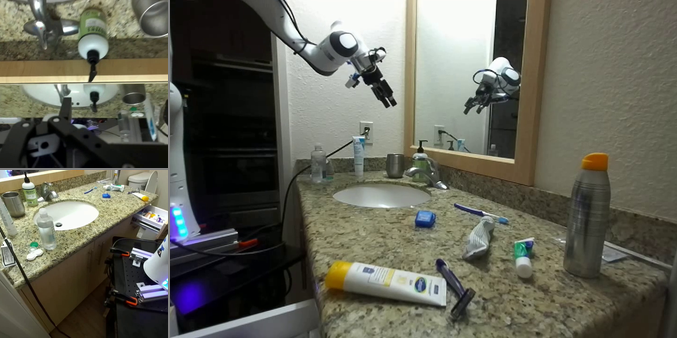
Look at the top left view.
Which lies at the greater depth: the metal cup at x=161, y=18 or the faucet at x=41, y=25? the metal cup
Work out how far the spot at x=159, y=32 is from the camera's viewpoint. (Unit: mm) about 402 mm
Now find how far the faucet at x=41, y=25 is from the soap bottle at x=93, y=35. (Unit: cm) about 10.6 cm
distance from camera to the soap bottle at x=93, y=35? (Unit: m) about 0.360 m
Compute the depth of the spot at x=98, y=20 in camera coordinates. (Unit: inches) about 15.4 in
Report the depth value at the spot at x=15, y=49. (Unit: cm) about 49.7 cm
